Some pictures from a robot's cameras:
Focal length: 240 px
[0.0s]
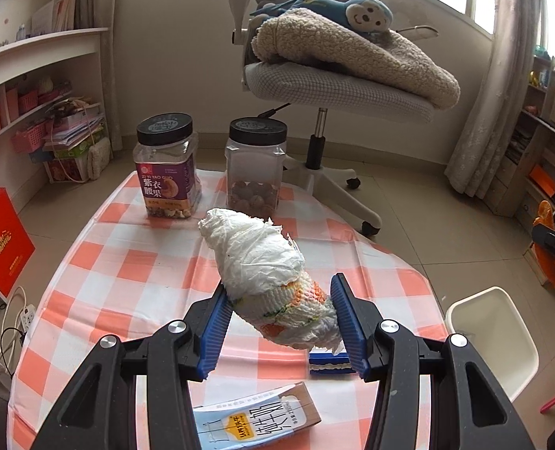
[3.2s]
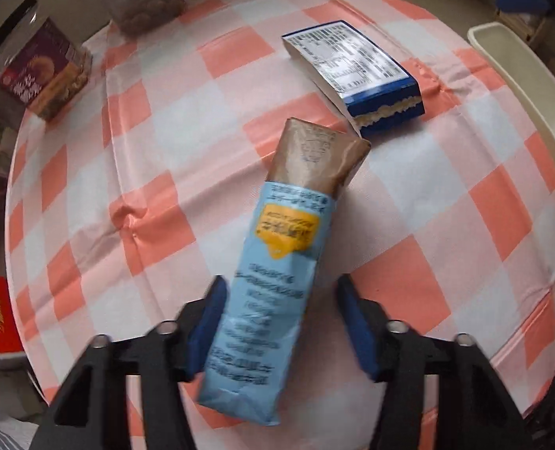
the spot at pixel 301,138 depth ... 9.5 cm
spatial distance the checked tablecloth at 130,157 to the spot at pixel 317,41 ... 16.0 cm
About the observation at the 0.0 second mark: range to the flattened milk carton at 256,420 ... 16.8 cm
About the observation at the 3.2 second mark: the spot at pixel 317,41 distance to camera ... 13.5 cm
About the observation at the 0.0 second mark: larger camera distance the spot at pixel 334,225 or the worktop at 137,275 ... the spot at pixel 334,225
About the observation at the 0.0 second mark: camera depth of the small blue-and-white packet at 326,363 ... 23.0 cm
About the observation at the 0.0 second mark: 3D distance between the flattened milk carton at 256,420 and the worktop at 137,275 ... 25.4 cm
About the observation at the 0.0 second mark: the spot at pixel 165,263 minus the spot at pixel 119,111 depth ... -68.1 cm
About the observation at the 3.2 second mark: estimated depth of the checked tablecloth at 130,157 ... 15.1 cm
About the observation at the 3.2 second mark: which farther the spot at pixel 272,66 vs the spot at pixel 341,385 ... the spot at pixel 272,66
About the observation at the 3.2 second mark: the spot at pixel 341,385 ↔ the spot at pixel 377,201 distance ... 10.6 cm
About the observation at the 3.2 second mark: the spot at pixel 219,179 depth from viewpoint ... 14.0 cm
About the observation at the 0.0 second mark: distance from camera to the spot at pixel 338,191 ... 79.5 cm
